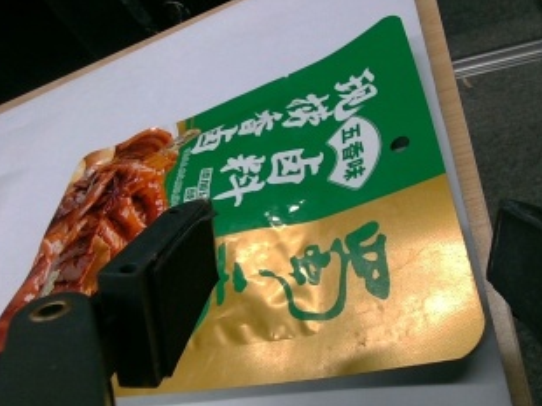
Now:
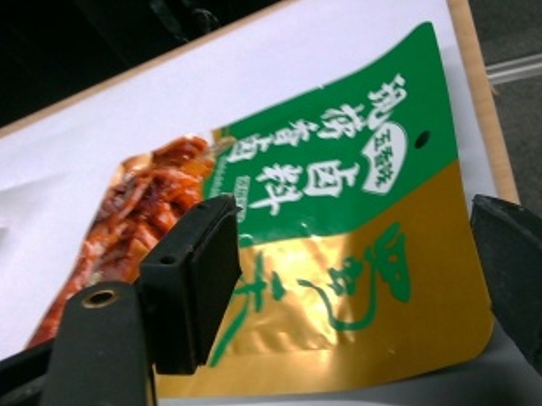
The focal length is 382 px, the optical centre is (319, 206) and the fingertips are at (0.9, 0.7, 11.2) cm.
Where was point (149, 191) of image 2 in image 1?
[111, 186]
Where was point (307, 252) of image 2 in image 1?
[268, 242]
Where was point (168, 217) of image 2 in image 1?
[130, 212]
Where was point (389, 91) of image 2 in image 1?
[356, 85]
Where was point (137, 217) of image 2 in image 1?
[98, 213]
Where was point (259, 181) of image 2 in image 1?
[223, 172]
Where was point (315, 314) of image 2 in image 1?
[277, 304]
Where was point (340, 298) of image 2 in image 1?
[302, 287]
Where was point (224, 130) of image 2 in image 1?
[189, 122]
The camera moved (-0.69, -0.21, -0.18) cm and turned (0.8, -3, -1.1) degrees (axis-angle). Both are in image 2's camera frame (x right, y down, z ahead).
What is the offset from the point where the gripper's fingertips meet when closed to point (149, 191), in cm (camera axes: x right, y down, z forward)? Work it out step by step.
Same point in image 1: (111, 186)
Lens distortion: small, but the parallax is too slight for a reliable depth
Depth by eye ≈ 22.2 cm
Right of the camera = (x - centre x) × depth / focal length = (149 - 319) × 22.2 / 382 = -9.9 cm
Down from the camera = (y - centre y) × depth / focal length = (191 - 206) × 22.2 / 382 = -0.9 cm
Offset = (right, down, depth) - fingertips = (-9.9, -0.9, 22.2) - (0.9, 0.7, 11.2) = (-10.8, -1.6, 11.0) cm
Between the fingers? no
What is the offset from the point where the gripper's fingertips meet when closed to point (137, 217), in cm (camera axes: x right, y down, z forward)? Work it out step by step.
Same point in image 1: (98, 213)
Lens distortion: small, but the parallax is too slight for a reliable depth
Depth by eye ≈ 21.1 cm
Right of the camera = (x - centre x) × depth / focal length = (137 - 319) × 21.1 / 382 = -10.1 cm
Down from the camera = (y - centre y) × depth / focal length = (217 - 206) × 21.1 / 382 = 0.6 cm
Offset = (right, down, depth) - fingertips = (-10.1, 0.6, 21.1) - (0.9, 0.7, 11.2) = (-11.0, -0.1, 9.9) cm
Between the fingers? no
